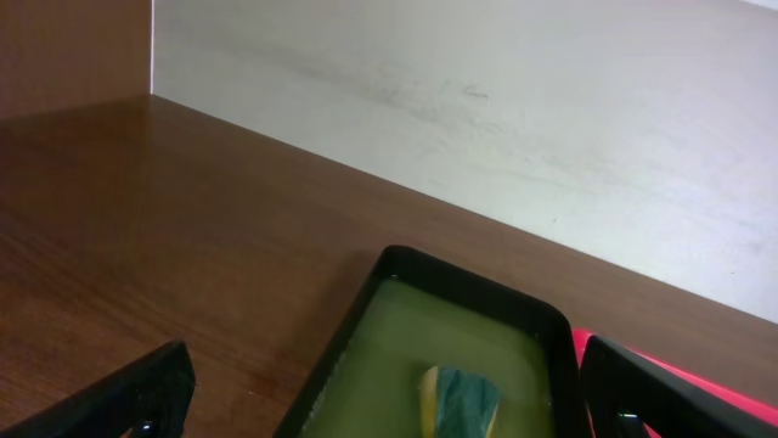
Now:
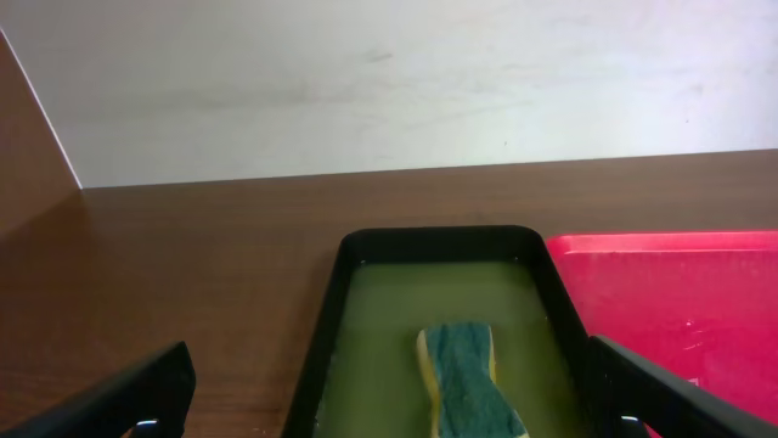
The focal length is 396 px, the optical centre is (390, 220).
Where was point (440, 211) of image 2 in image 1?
[475, 258]
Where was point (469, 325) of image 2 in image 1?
[482, 381]
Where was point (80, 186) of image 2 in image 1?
[151, 91]
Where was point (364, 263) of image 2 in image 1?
[394, 277]
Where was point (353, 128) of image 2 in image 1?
[422, 146]
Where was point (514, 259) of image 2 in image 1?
[534, 335]
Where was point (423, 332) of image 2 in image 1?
[436, 369]
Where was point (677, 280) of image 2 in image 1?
hidden
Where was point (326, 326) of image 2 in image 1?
[348, 324]
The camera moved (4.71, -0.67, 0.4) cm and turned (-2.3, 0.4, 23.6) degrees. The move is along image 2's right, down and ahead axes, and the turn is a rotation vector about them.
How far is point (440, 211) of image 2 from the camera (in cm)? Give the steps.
Match in image 1: (475, 258)
Lens distortion: small
Without the rotation = (475, 258) rotated by (2.3, -0.4, -23.6) degrees = (477, 206)
Parallax in x = 477 − 440 = 37 px
Pixels from centre = 477 − 390 = 87 px
Depth = (focal length × move right − pixels from centre × move ahead) / parallax = (396 × 4.71 − 87 × 0.4) / 37 = (1865.16 − 34.8) / 37 = 1830.36 / 37 = 49.5 cm
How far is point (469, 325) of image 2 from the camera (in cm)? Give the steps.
Match in image 1: (482, 381)
Lens distortion: small
Without the rotation = (482, 381) rotated by (2.3, -0.4, -23.6) degrees = (531, 314)
Parallax in x = 531 − 469 = 62 px
Pixels from centre = 531 − 390 = 141 px
Depth = (focal length × move right − pixels from centre × move ahead) / parallax = (396 × 4.71 − 141 × 0.4) / 62 = (1865.16 − 56.4) / 62 = 1808.76 / 62 = 29.2 cm
